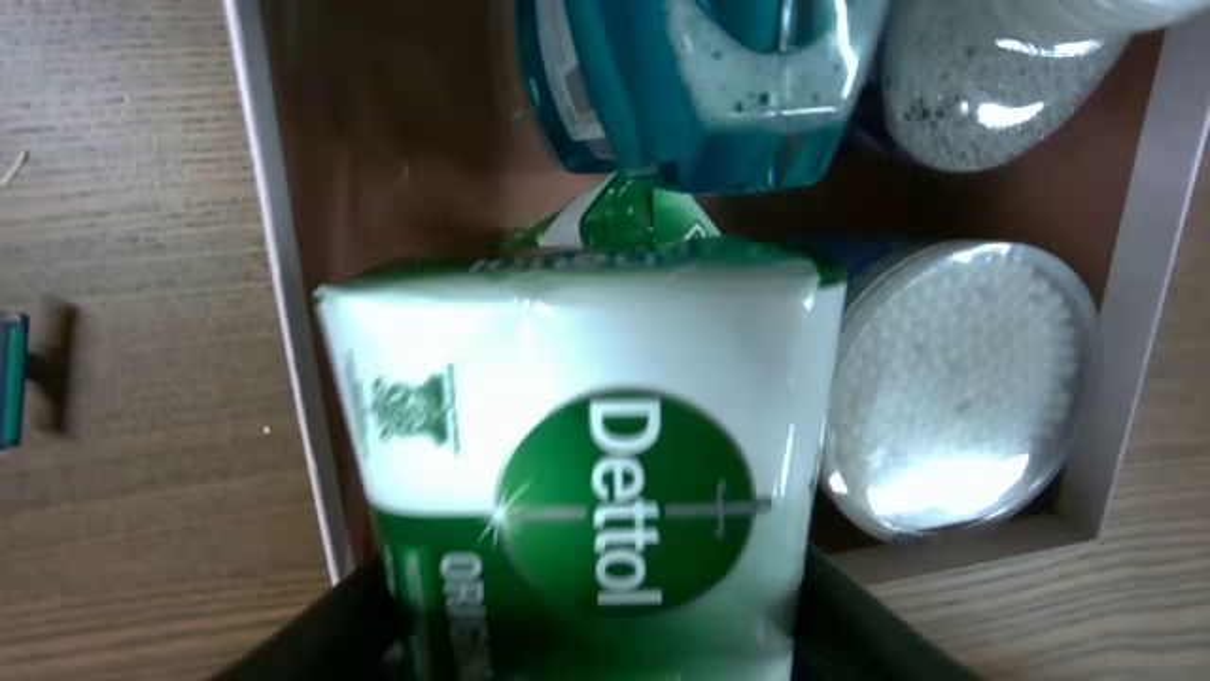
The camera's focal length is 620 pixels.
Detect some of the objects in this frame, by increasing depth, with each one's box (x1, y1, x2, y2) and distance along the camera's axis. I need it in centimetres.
1. green packet: [316, 236, 845, 681], 6.4 cm
2. green packet: [503, 174, 720, 252], 11.7 cm
3. cardboard box: [227, 0, 1210, 583], 18.3 cm

